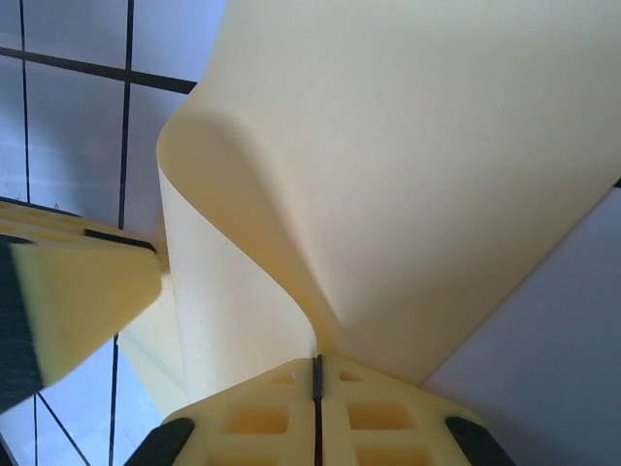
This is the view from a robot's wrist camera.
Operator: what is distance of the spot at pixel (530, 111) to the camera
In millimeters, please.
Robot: about 62 millimeters
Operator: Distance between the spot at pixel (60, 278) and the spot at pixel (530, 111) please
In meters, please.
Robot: about 0.105 meters
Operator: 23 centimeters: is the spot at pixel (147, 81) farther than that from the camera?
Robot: nope
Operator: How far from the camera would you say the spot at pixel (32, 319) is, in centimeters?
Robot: about 8.8 centimeters
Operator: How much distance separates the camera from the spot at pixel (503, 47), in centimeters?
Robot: about 6.3 centimeters
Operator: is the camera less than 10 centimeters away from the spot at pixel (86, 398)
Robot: nope
